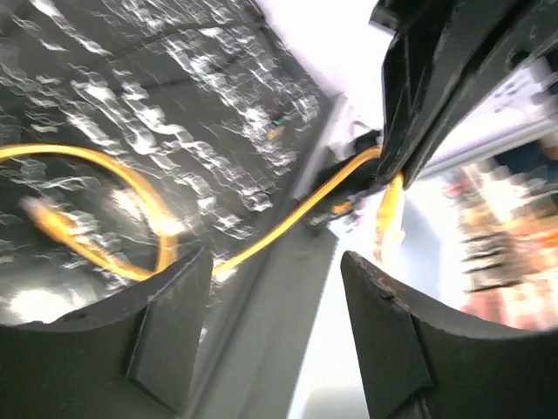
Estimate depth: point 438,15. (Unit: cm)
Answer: 16.5
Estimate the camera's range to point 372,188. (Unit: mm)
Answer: 531
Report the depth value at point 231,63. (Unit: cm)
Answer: 57.0
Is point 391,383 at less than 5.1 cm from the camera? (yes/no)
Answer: no
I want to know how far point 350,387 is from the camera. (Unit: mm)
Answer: 524
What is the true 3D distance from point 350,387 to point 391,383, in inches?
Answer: 19.7
